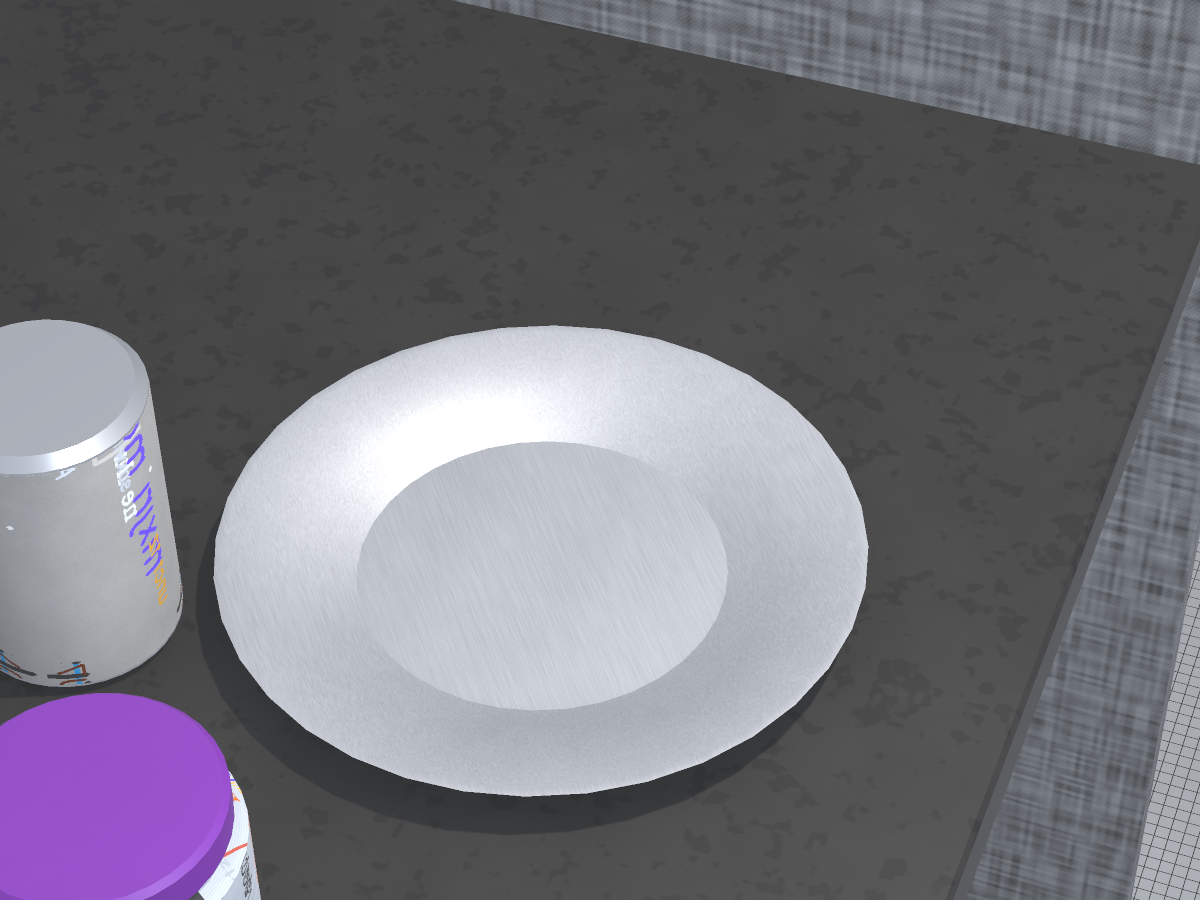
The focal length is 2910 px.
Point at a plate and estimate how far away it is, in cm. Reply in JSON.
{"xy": [540, 560], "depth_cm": 103.8}
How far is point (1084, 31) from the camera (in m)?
1.248
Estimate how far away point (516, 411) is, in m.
1.088
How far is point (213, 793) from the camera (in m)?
0.836
